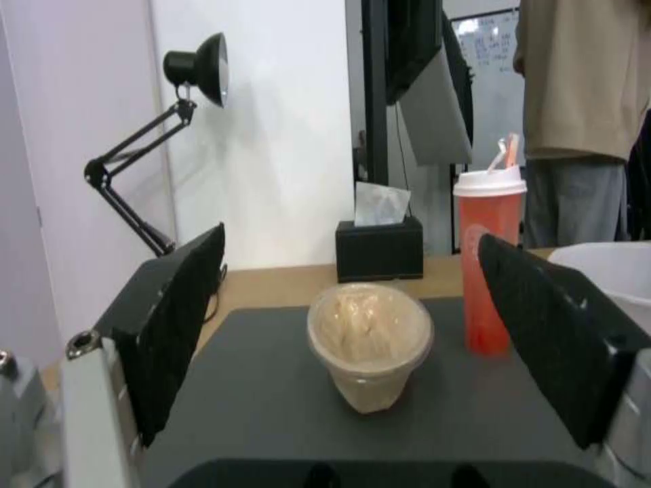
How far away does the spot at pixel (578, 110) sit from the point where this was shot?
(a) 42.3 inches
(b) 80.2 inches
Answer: a
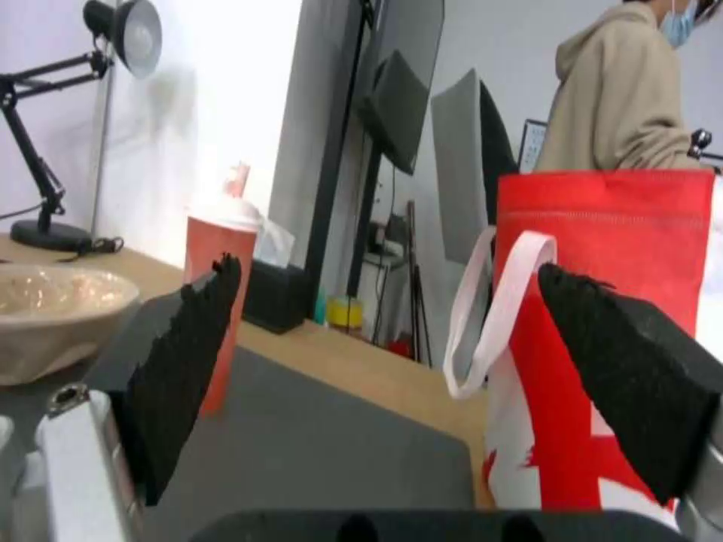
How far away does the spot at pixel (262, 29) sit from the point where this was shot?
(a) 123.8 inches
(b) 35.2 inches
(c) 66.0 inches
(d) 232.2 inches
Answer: b
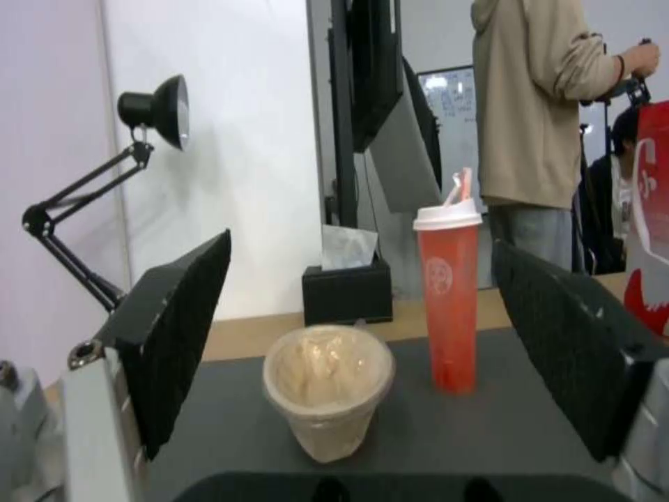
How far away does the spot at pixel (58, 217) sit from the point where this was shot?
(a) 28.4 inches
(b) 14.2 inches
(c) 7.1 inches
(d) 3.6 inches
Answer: a
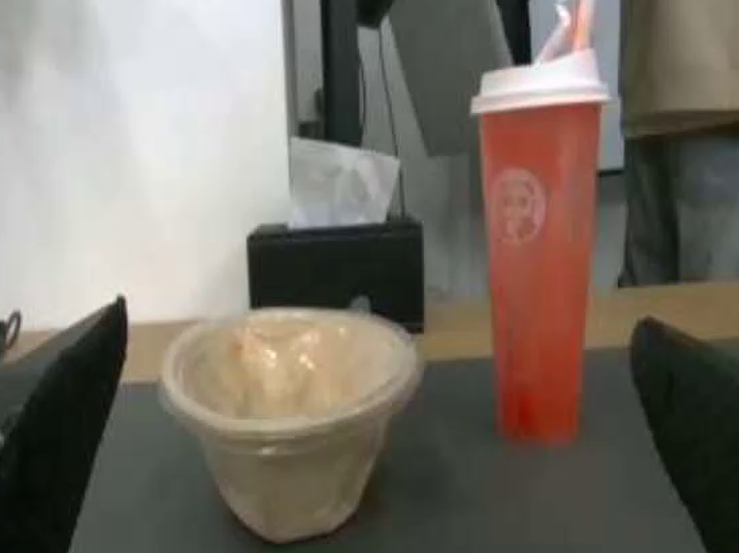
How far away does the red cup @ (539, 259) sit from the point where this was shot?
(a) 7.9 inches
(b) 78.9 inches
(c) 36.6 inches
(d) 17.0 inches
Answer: d
